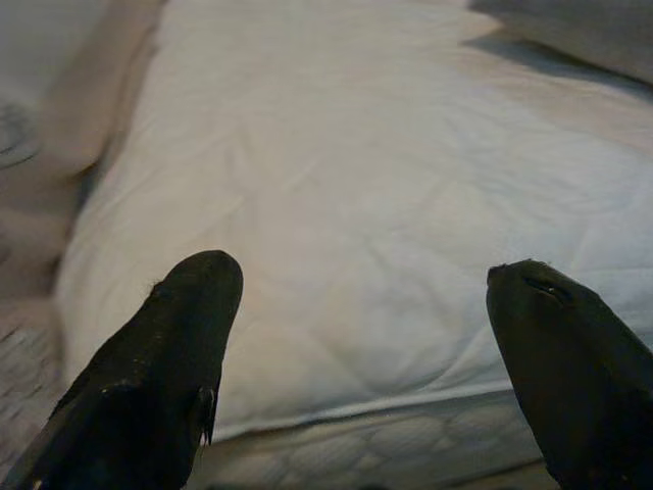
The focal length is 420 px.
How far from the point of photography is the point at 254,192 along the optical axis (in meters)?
0.40

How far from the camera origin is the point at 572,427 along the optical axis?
0.228ft

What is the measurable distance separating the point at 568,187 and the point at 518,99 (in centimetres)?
14.5

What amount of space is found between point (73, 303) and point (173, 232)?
9.7cm

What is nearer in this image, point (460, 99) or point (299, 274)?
point (299, 274)

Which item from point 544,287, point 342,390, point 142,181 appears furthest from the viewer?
point 142,181

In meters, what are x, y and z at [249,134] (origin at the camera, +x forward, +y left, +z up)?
(0.467, 0.090, 0.124)

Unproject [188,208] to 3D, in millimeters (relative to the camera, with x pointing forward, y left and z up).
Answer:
(394, 134, 34)

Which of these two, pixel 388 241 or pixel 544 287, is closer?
pixel 544 287

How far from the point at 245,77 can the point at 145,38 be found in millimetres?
236

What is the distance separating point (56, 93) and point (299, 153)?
251 mm

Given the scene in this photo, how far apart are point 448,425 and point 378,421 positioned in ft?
0.23

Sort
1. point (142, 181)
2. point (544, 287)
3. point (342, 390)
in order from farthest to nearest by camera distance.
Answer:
1. point (142, 181)
2. point (342, 390)
3. point (544, 287)

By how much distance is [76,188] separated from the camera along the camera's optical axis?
1.385ft

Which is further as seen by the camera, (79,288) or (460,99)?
(460,99)

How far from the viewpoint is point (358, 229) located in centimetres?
35.2

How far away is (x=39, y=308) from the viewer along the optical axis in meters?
0.32

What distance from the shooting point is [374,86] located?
51.2cm

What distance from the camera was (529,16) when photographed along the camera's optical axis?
0.47 m

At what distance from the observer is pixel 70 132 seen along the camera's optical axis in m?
0.42

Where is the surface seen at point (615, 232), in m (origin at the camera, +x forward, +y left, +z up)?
(0.339, -0.233, 0.011)

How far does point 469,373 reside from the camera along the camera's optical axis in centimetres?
31.3

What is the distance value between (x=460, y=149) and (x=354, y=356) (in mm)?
235
